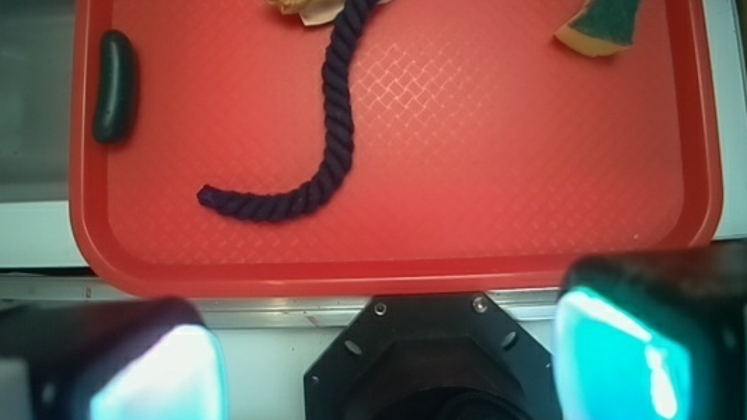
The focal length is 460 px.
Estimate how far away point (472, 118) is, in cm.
29.7
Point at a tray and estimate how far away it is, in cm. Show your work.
Position in the image: (529, 241)
Endpoints: (75, 76), (705, 49)
Span in the image = √((705 - 75)² + (76 - 49)²) = 631 px
Physical span ≈ 40.7 cm
Distance = focal length × physical span / span in the image = 460 × 40.7 / 631 = 29.7 cm
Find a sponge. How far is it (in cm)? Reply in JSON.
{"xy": [606, 13], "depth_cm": 29.1}
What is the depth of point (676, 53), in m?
0.30
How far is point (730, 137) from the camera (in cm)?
31.5
